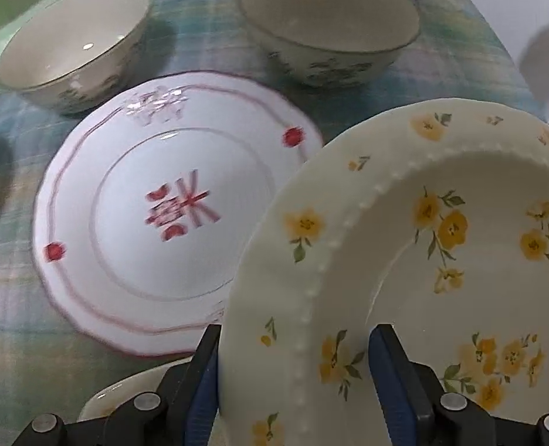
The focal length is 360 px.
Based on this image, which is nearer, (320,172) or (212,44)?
(320,172)

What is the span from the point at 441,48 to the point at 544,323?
0.280 meters

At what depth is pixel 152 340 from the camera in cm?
15.5

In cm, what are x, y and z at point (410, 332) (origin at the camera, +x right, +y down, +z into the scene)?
(5.1, 4.1, 12.4)

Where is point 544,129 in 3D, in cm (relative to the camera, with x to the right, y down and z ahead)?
(11.9, -4.4, 12.4)

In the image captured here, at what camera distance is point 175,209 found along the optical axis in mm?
211

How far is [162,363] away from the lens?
0.584 feet

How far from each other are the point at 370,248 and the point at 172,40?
27.4cm

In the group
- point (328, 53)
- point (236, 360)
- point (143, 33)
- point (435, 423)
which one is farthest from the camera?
point (143, 33)

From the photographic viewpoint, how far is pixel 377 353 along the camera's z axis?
10.4cm

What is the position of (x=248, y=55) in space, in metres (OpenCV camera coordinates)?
(-0.023, -0.139, 0.277)

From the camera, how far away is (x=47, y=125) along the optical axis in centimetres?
25.1

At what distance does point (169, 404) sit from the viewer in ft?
0.250

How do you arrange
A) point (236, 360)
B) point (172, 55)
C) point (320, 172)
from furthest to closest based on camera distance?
point (172, 55), point (320, 172), point (236, 360)

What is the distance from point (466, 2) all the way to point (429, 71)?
18.8 centimetres

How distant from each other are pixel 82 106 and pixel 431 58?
294mm

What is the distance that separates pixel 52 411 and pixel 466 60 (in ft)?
1.429

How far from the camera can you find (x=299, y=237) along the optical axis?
113 mm

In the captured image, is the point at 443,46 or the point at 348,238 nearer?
the point at 348,238

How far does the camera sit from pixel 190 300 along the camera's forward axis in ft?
0.611

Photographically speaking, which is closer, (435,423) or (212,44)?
(435,423)

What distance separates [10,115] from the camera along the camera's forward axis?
0.848ft

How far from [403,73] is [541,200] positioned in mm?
190
